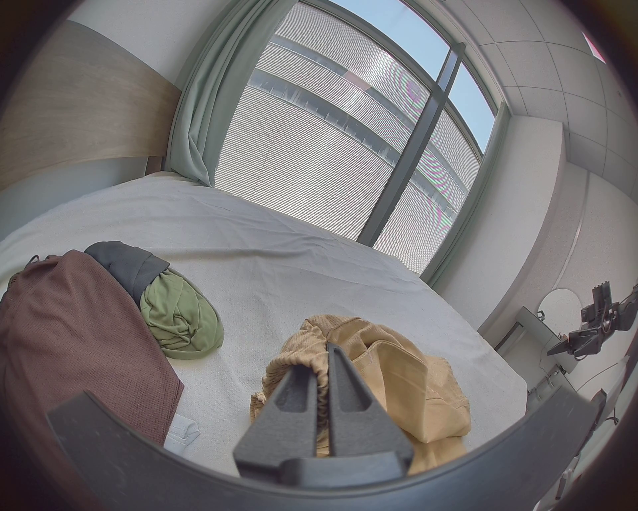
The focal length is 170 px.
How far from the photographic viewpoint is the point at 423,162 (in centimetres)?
126.3

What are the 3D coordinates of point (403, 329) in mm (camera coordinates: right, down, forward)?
(253, 219, 462)

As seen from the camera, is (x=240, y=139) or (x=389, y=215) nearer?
(x=240, y=139)

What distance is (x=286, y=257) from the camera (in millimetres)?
542

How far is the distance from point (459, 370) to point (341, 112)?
149.4 cm

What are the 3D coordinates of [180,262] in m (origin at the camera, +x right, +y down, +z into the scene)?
(-0.277, 0.014, 0.288)

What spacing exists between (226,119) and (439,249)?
7.200 ft

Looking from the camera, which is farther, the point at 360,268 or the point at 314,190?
the point at 314,190

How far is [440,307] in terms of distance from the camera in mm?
843

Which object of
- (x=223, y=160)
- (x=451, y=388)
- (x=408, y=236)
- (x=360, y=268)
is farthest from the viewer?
(x=408, y=236)

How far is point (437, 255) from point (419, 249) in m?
0.25

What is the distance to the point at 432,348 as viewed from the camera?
422mm

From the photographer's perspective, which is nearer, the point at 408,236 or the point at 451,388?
the point at 451,388

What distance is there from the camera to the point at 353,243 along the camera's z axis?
1225mm

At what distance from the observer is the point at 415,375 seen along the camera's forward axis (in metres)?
0.12

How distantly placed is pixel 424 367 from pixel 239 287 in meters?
0.33

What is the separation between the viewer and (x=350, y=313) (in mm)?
424

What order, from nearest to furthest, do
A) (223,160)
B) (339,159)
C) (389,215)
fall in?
(223,160)
(339,159)
(389,215)

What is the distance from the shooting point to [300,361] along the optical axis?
0.213 feet

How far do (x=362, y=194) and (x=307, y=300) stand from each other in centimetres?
119.6

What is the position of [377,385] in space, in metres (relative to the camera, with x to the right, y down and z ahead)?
(0.037, 0.082, 0.090)

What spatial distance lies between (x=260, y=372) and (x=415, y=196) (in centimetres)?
168.5

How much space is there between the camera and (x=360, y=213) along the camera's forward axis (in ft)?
4.70
